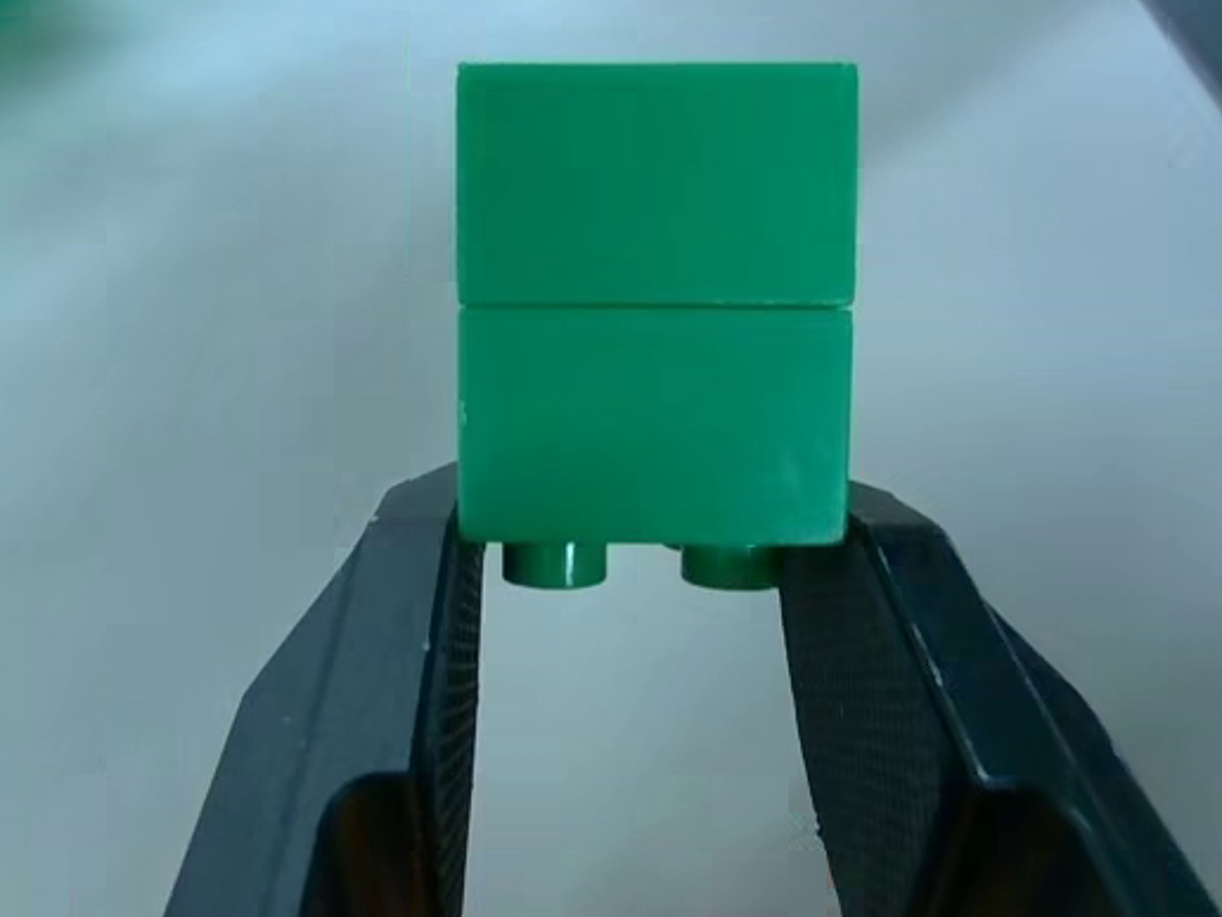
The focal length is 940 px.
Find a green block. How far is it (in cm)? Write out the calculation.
Position in the image: (626, 186)
Edge pixels: (458, 184), (856, 184)
Apparent size = 856 − 458 = 398 px
True size ≈ 3.3 cm
Depth = focal length × true size ÷ apparent size = 940 × 3.3 ÷ 398 = 7.8 cm
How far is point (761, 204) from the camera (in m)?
0.078
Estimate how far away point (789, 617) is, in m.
0.094
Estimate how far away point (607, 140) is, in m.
0.078
